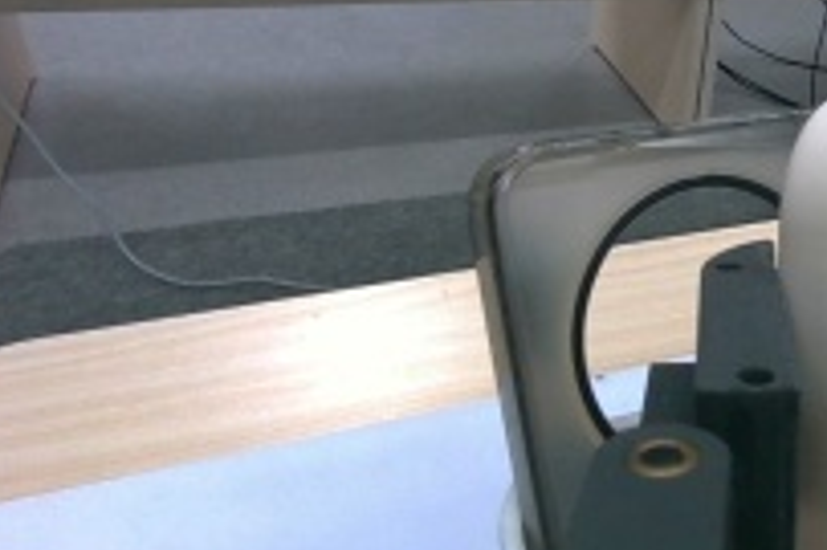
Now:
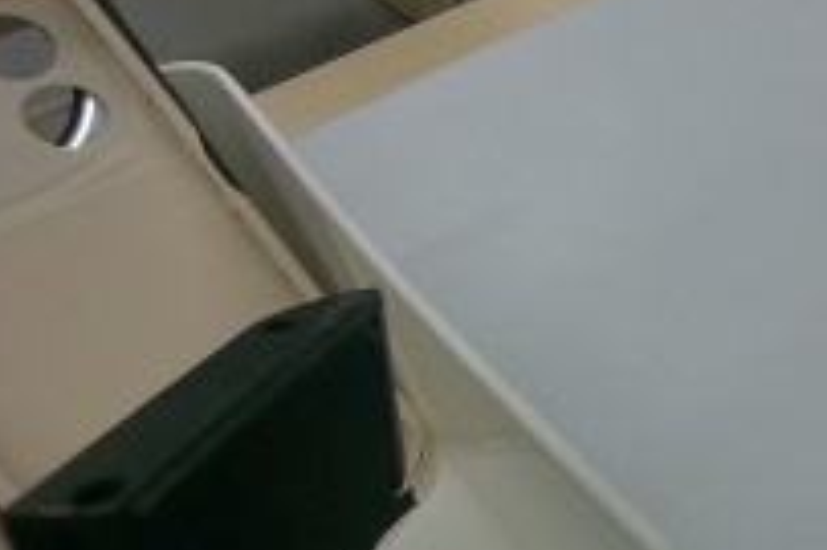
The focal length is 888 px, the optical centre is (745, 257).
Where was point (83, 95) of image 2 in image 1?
out of view
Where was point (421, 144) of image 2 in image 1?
out of view
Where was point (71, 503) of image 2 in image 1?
on the gripper
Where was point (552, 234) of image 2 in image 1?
out of view
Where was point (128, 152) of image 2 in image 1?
out of view
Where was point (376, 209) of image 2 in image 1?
out of view
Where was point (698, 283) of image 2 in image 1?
out of view
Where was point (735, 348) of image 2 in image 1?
out of view
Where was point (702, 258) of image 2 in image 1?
out of view
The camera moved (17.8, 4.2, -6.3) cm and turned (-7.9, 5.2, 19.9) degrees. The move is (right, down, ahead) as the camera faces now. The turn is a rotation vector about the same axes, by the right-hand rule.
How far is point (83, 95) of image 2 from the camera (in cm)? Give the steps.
In image 1: out of view, so can't triangulate
Depth ≈ 22.7 cm
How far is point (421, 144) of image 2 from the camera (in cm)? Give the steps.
In image 1: out of view, so can't triangulate
Depth ≈ 37.9 cm
